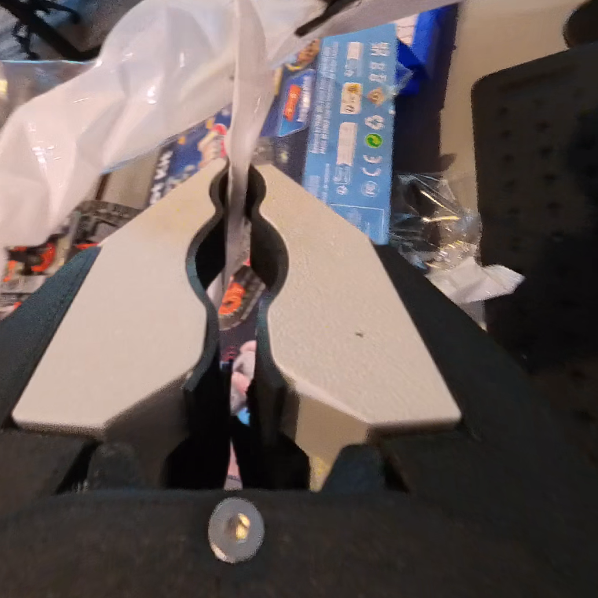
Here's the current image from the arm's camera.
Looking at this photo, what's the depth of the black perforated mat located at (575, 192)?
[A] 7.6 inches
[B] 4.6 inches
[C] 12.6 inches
[C] 12.6 inches
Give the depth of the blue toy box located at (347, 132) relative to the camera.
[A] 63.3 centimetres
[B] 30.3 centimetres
[B] 30.3 centimetres
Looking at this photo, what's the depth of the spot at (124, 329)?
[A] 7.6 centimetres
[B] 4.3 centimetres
[A] 7.6 centimetres
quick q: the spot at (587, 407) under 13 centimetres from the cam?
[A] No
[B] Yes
[A] No
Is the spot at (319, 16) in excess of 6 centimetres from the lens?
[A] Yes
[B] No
[A] Yes
